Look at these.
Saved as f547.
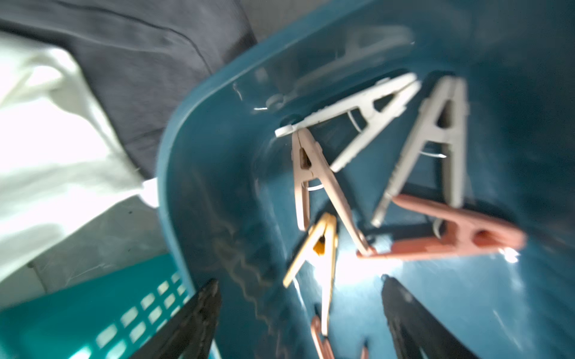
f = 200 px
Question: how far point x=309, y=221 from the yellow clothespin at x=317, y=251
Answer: 18 mm

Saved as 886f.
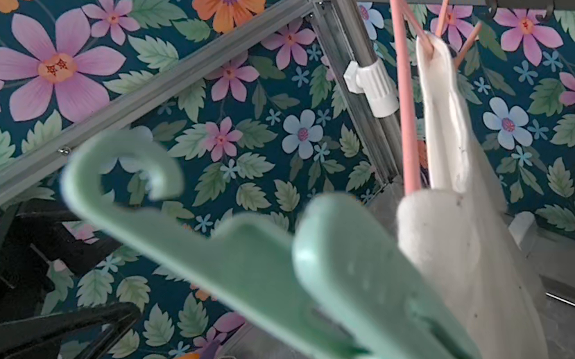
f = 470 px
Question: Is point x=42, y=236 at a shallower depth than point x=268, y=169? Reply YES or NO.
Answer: YES

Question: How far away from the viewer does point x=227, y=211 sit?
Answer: 885 mm

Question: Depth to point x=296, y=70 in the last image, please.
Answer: 877 mm

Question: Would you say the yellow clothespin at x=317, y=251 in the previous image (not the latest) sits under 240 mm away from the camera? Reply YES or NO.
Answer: YES

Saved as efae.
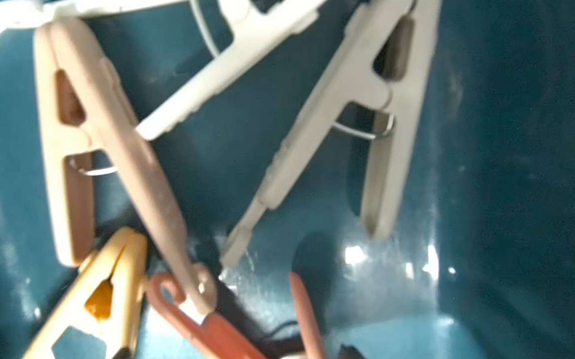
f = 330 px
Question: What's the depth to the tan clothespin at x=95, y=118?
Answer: 71 mm

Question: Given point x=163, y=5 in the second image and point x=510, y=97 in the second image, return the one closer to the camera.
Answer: point x=510, y=97 in the second image

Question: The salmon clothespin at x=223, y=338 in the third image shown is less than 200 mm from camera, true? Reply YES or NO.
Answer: YES

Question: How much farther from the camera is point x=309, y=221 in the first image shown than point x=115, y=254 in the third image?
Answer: 51 mm

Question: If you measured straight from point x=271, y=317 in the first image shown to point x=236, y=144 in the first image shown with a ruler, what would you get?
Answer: 109 mm

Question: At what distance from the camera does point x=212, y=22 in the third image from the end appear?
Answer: 120 mm

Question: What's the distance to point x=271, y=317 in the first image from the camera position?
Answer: 135 mm

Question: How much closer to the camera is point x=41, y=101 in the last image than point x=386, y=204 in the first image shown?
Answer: 49 mm

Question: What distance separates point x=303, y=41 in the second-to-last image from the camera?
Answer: 868 mm

